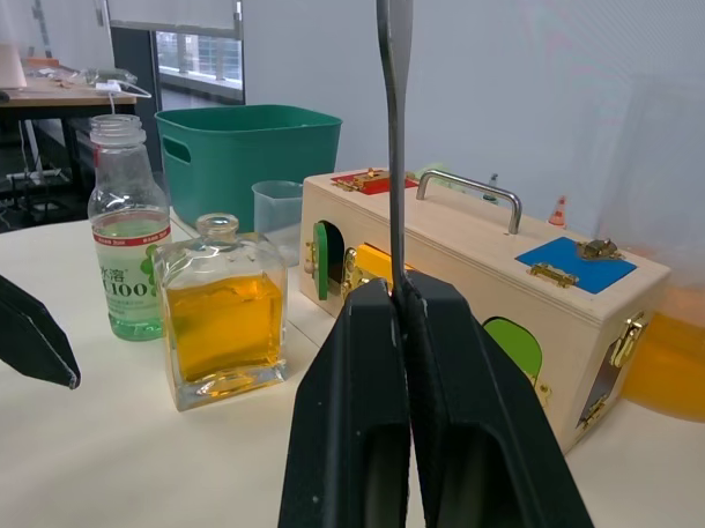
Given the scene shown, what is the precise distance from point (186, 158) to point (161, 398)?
359 millimetres

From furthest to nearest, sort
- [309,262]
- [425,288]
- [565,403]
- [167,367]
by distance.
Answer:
[309,262] > [167,367] > [565,403] > [425,288]

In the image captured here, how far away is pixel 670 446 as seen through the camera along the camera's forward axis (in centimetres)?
34.8

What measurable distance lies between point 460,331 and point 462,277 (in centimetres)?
27.0

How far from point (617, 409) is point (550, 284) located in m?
0.169

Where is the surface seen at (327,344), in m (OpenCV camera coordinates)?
(-0.004, 0.013, 0.074)

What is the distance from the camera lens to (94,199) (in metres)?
0.365

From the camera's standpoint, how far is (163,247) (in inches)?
13.08

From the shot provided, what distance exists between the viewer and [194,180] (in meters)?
0.586

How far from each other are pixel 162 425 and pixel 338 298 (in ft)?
0.639

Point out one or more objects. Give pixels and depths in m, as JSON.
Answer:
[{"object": "juice bottle", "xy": [130, 242], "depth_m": 0.370}]

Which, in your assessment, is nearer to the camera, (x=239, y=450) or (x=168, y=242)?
(x=239, y=450)

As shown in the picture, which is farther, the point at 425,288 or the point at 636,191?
the point at 636,191

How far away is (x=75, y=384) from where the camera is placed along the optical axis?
0.547ft

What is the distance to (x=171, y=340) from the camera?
0.320 metres

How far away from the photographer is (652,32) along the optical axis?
515 mm

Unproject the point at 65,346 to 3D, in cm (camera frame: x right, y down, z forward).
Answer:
(-10.5, 3.0, 16.5)

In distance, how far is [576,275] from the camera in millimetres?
307
